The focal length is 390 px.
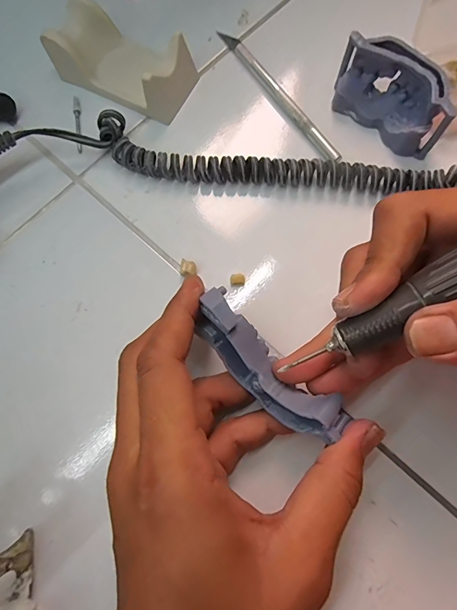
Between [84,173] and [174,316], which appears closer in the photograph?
[174,316]

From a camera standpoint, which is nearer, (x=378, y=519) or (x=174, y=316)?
(x=174, y=316)

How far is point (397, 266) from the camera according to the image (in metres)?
0.152

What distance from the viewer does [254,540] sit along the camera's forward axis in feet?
0.476

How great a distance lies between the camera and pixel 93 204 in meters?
0.251

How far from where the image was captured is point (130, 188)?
25.4 centimetres

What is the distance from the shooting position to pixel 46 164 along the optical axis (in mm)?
258

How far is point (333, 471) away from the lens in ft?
0.528

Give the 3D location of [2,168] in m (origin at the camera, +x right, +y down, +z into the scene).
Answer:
(-0.151, -0.091, 0.256)

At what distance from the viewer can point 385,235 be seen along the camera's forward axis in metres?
0.156

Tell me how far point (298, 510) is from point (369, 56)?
25.4 cm

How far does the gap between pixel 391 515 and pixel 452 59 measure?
0.295 meters

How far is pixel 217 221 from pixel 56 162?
0.117 meters

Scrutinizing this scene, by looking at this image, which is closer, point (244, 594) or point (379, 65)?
point (244, 594)

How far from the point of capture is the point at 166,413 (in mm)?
148

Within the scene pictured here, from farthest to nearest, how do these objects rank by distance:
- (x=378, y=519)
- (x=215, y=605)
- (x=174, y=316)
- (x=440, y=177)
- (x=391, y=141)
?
1. (x=391, y=141)
2. (x=440, y=177)
3. (x=378, y=519)
4. (x=174, y=316)
5. (x=215, y=605)

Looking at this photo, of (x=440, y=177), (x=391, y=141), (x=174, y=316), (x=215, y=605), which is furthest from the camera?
(x=391, y=141)

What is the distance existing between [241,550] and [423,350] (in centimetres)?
9.8

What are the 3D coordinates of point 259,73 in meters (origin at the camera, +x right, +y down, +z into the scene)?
(0.022, -0.164, 0.273)

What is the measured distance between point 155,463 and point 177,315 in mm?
61

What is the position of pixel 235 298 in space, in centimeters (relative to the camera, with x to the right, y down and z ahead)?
(0.4, -0.4, 23.3)

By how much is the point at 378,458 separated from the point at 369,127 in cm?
21.1

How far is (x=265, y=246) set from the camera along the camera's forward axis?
24.4 centimetres
